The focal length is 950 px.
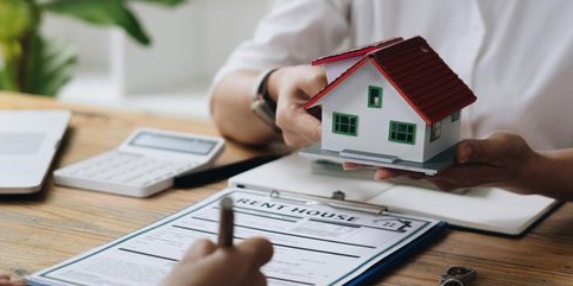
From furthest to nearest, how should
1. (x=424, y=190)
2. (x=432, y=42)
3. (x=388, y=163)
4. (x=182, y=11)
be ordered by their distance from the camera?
(x=182, y=11), (x=432, y=42), (x=424, y=190), (x=388, y=163)

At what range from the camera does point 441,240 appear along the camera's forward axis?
3.53 feet

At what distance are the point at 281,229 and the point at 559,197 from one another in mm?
378

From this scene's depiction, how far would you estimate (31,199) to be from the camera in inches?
47.6

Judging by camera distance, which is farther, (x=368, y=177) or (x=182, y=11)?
(x=182, y=11)

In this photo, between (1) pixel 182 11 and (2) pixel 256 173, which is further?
(1) pixel 182 11

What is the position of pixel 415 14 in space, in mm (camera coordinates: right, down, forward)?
(221, -219, 1627)

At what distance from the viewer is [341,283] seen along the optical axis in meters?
0.91

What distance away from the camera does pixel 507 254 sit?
1.03m

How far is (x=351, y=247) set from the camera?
101 cm

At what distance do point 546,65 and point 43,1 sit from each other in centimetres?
147

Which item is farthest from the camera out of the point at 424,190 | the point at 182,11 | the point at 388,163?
the point at 182,11

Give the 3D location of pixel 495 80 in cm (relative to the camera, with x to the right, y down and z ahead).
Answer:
(35, -11, 159)

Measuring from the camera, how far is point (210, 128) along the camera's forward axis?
163 cm

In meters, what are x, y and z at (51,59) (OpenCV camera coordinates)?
(-0.64, -0.23, 2.64)

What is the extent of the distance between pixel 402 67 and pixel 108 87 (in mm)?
2206

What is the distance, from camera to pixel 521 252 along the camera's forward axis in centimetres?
104

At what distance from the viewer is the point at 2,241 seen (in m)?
1.05

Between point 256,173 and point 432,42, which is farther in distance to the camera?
point 432,42

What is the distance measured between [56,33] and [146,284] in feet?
8.93

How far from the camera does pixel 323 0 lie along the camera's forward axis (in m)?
1.64

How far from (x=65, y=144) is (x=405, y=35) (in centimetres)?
60

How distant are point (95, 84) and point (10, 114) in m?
1.68
